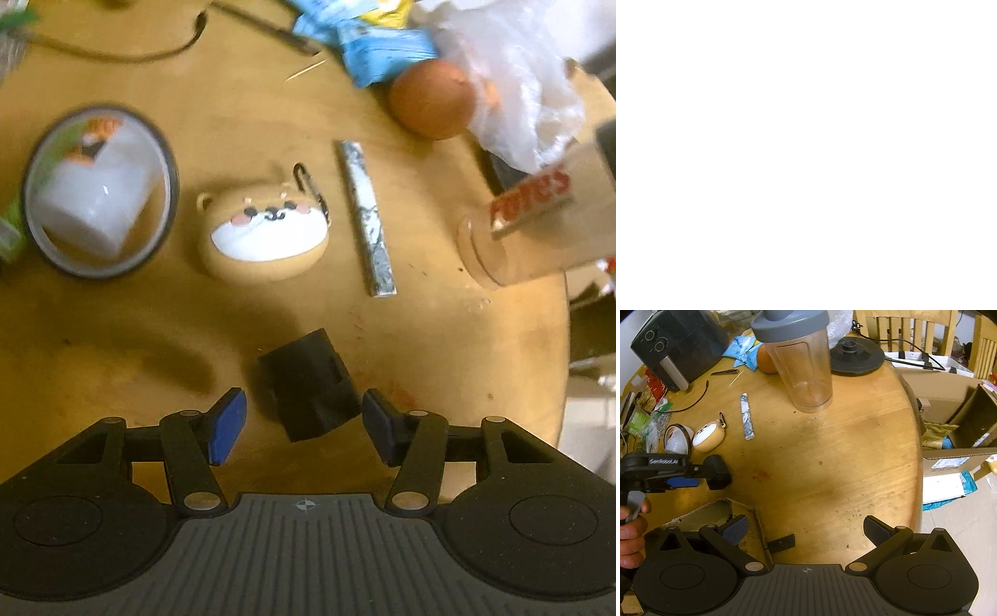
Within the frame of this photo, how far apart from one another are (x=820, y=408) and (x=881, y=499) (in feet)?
0.569

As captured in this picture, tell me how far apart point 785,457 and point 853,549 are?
16.7 centimetres

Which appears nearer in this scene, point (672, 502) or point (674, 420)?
point (672, 502)

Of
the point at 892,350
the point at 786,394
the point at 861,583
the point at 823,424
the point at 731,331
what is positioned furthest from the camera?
the point at 731,331

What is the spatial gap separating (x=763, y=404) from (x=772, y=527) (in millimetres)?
229

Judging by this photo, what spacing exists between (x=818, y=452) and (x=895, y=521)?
5.92 inches

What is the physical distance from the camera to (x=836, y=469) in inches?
9.87

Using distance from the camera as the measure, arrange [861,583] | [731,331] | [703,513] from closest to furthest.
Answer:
1. [861,583]
2. [703,513]
3. [731,331]

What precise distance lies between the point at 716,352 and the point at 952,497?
903mm

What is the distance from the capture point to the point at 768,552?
23.0 centimetres

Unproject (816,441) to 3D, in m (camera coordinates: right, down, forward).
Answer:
(0.015, -0.049, 0.271)

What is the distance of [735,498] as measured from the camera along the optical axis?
0.270 metres

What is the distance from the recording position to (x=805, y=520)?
9.35 inches

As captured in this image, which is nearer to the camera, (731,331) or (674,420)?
(674,420)

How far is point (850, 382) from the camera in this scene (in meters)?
0.296

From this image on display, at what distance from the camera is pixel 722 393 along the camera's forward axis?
0.365 meters

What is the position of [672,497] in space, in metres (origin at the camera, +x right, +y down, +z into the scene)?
(-0.296, 0.053, 0.304)

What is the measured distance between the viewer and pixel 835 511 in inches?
9.18

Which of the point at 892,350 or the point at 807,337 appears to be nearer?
the point at 807,337

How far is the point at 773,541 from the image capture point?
23.7 cm

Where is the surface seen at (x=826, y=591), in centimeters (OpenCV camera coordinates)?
(0.6, 3.4, 4.3)

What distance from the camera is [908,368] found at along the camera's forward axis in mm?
336

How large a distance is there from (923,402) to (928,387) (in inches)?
2.12
